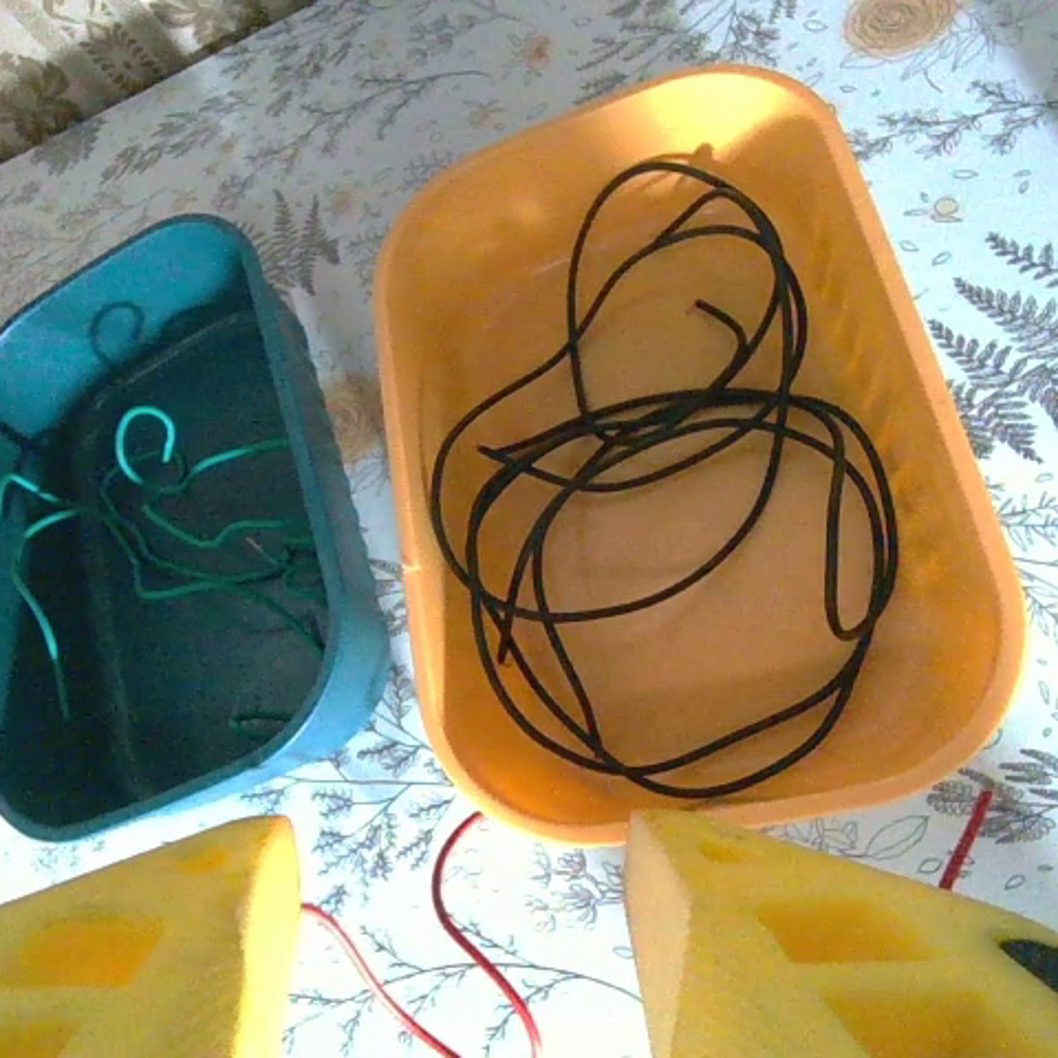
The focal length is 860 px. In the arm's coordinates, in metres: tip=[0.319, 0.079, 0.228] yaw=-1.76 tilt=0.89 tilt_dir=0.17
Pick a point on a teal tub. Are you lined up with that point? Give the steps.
Teal tub: at (340, 640)
Where the gripper would land if lowered vertically: (720, 856)
Offset right in the image ≈ -0.102 m
Offset up in the image ≈ 0.068 m
Image right, in the arm's axes = (cos(yaw), sin(yaw)) = (cos(-1.76), sin(-1.76)) = (-0.188, -0.982)
Image up, in the arm's axes = (-sin(yaw), cos(yaw)) = (0.982, -0.188)
Move = offset right * image right + offset up * image up = -0.102 * (-0.188, -0.982) + 0.068 * (0.982, -0.188) = (0.086, 0.087) m
New position = tip + move = (0.319, 0.079) + (0.086, 0.087) = (0.405, 0.166) m
Distance to move = sqrt(0.086^2 + 0.087^2) = 0.122 m
Lined up (within 0.02 m)? 0.122 >= 0.02, so no
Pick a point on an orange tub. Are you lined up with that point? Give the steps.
Orange tub: at (413, 508)
Where the gripper would land if lowered vertically: (720, 856)
Offset right in the image ≈ -0.076 m
Offset up in the image ≈ 0.110 m
Image right, in the arm's axes = (cos(yaw), sin(yaw)) = (cos(-1.76), sin(-1.76)) = (-0.188, -0.982)
Image up, in the arm's axes = (-sin(yaw), cos(yaw)) = (0.982, -0.188)
Move = offset right * image right + offset up * image up = -0.076 * (-0.188, -0.982) + 0.110 * (0.982, -0.188) = (0.122, 0.054) m
New position = tip + move = (0.319, 0.079) + (0.122, 0.054) = (0.441, 0.133) m
Distance to move = sqrt(0.122^2 + 0.054^2) = 0.133 m
Lined up (within 0.02 m)? 0.133 >= 0.02, so no
